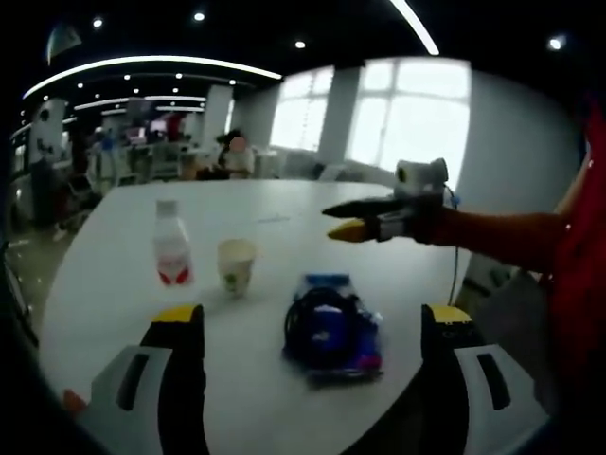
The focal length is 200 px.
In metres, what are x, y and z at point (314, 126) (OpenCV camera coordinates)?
(0.070, -1.777, 3.432)

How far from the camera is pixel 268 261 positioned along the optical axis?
1.404 feet

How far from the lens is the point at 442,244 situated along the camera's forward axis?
278 mm

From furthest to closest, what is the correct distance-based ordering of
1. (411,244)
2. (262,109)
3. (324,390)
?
(262,109) → (411,244) → (324,390)

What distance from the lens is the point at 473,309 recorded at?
1.37 m

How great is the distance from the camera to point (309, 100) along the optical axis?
11.247ft

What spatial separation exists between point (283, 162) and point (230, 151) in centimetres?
82.1

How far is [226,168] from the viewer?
2.23 m

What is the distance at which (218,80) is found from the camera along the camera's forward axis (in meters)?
3.89

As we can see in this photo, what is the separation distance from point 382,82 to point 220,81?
4.38 meters

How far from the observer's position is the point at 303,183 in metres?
1.37

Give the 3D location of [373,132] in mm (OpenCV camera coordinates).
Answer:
(903, -1306, 2607)

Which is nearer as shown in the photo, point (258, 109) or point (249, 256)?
point (249, 256)

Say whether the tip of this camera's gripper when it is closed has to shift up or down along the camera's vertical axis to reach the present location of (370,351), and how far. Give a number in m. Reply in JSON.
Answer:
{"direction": "down", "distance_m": 0.120}

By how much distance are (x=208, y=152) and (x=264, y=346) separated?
124.21 inches

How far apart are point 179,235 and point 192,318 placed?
0.559ft

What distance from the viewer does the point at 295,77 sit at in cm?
360.4

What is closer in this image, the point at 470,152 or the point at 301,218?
the point at 301,218

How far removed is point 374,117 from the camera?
254.5 centimetres

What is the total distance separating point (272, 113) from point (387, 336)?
5.08m

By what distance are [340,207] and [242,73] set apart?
5588 mm

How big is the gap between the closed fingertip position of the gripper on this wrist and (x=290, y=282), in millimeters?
261

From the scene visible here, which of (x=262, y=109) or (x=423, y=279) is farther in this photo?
(x=262, y=109)

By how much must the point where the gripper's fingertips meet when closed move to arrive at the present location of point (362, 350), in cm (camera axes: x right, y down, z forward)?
(7.1, 12.1, 10.1)

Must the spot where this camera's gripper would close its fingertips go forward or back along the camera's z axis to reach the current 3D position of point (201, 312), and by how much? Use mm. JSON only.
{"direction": "back", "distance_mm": 34}

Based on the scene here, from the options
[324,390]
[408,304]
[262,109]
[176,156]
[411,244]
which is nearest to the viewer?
[324,390]

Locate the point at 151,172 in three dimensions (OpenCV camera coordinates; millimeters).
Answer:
(-2352, -733, 2217)
